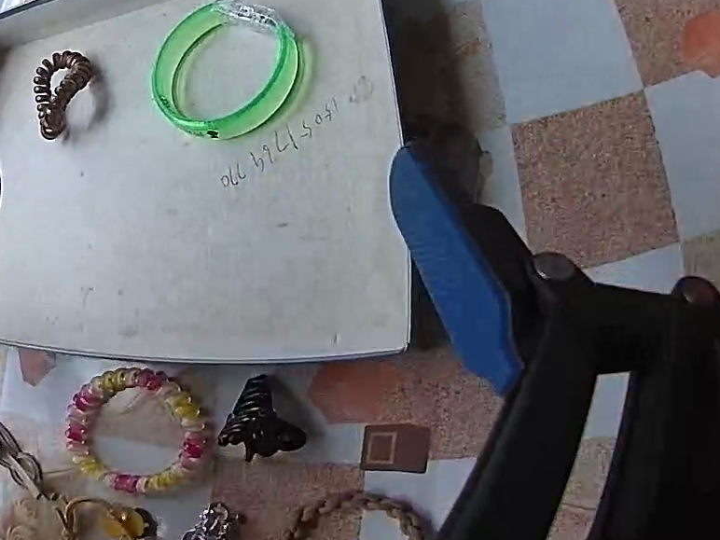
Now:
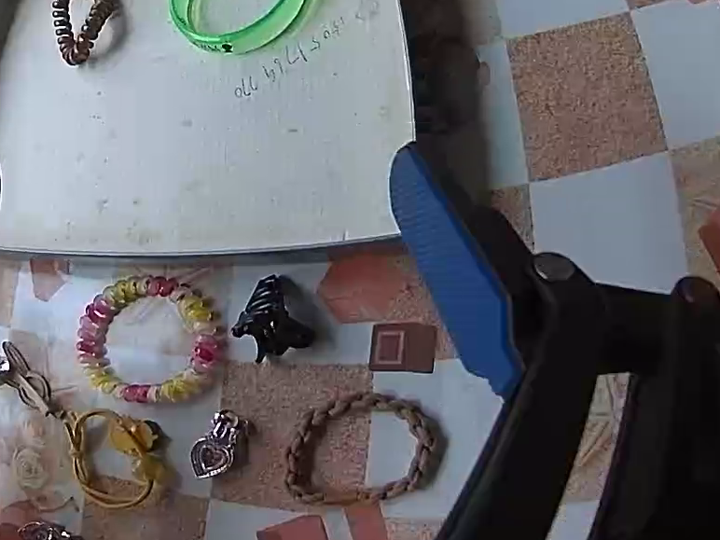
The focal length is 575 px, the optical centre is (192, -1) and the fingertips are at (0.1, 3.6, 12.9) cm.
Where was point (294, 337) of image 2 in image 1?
[283, 439]
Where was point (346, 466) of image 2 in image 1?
out of view
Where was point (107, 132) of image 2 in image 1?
[91, 217]
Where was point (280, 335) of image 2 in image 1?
[268, 438]
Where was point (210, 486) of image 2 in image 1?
out of view
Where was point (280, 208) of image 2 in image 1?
[269, 305]
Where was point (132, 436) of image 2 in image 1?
[123, 524]
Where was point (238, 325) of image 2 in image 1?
[226, 430]
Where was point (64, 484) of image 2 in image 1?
out of view
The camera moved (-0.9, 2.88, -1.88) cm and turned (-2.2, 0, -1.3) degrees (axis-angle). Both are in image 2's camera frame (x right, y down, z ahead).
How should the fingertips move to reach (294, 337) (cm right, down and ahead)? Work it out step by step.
Match in image 1: (283, 439)
Lens distortion: too large to triangulate
Estimated depth ~ 19.2 cm
Right of the camera ~ 3.9 cm
Down from the camera ~ 13.0 cm
From the fingertips = (right, down, depth) - fingertips = (3.9, 13.0, 19.2) - (0.1, 3.6, 12.9) = (3.8, 9.4, 6.3) cm
Between the fingers? no
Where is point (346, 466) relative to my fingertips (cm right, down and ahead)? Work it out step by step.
Match in image 1: out of view, so can't triangulate
Estimated depth ~ 15.8 cm
Right of the camera ~ 5.8 cm
Down from the camera ~ 17.7 cm
From the fingertips = (right, down, depth) - fingertips = (5.8, 17.7, 15.8) - (0.1, 3.6, 12.9) = (5.7, 14.1, 2.9) cm
Between the fingers? no
